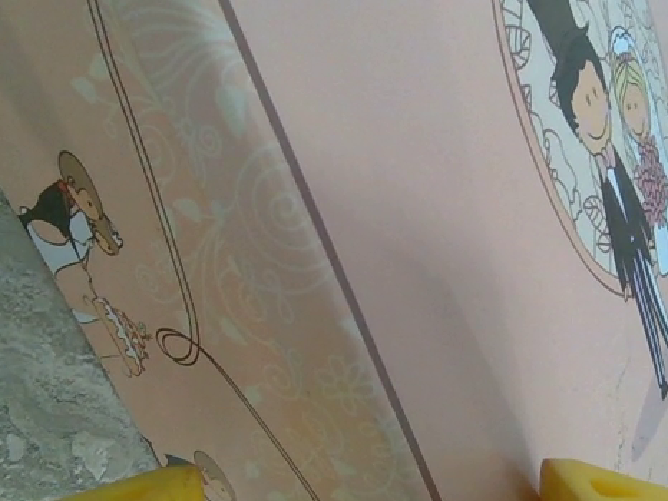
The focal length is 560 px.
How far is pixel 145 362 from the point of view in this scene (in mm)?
111

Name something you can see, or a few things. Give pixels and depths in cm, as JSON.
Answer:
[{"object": "box", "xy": [393, 225], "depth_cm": 7.6}]

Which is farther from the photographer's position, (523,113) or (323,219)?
(523,113)

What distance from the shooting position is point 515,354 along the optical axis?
9.1cm

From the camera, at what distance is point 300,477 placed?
8.7 centimetres

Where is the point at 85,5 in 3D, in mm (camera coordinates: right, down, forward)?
(-31, -31, 74)

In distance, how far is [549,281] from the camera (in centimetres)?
10.4

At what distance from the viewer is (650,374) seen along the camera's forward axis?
0.14 m

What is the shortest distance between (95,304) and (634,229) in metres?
0.13

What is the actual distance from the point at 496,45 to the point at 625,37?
3.02 inches

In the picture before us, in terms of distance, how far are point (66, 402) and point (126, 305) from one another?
0.118 feet

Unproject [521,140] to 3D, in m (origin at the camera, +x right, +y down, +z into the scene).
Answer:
(0.035, -0.020, 0.104)

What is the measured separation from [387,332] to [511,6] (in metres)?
0.07

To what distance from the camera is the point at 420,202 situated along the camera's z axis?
8.1 cm

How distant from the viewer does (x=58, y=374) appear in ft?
0.40

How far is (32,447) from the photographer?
11.7 centimetres

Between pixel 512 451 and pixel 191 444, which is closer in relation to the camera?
pixel 512 451

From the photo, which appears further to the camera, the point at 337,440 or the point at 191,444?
the point at 191,444
